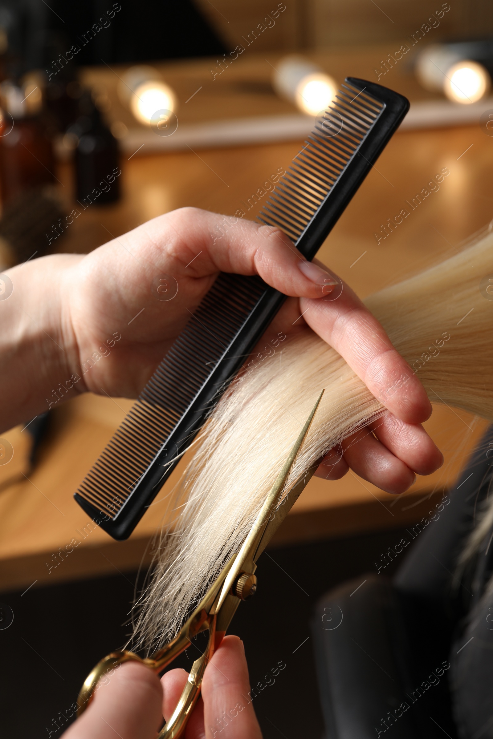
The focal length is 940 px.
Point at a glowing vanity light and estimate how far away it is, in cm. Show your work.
Pixel: (303, 84)
Edges: (276, 64), (329, 103)
Apparent size = √((329 - 276)² + (103 - 64)²) = 66 px
Physical size ≈ 5.5 cm
Distance = focal length × physical size / apparent size = 940 × 5.5 / 66 = 78.3 cm
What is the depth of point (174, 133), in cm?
73.8
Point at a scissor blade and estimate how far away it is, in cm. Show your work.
Pixel: (265, 514)
Edges: (218, 609), (323, 392)
Apparent size = √((323 - 218)² + (609 - 392)²) = 241 px
Physical size ≈ 7.9 cm
Distance = focal length × physical size / apparent size = 940 × 7.9 / 241 = 30.8 cm
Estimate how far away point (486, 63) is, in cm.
79.9
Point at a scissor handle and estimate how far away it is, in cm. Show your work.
Pixel: (99, 673)
Edges: (77, 715), (126, 651)
Apparent size = √((126 - 77)² + (715 - 651)²) = 81 px
Physical size ≈ 2.5 cm
Distance = focal length × physical size / apparent size = 940 × 2.5 / 81 = 29.0 cm
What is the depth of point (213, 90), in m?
0.85
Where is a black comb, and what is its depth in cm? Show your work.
Pixel: (237, 309)
Edges: (97, 520), (385, 88)
Apparent size = √((385 - 97)² + (520 - 88)²) = 519 px
Physical size ≈ 19.7 cm
Distance = focal length × physical size / apparent size = 940 × 19.7 / 519 = 35.7 cm
